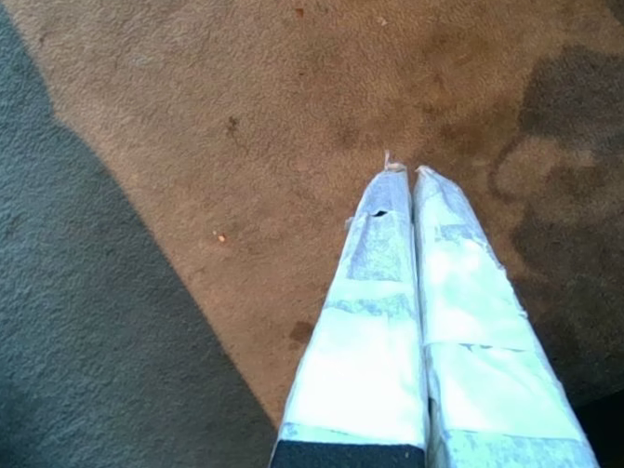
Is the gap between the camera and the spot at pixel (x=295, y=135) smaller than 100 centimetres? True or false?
true

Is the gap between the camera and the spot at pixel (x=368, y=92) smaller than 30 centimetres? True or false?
false

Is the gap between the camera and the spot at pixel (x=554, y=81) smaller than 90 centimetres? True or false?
true

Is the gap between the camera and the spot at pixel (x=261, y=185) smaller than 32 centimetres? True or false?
false

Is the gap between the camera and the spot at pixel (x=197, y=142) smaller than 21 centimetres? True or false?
false

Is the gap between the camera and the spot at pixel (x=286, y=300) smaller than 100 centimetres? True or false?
true

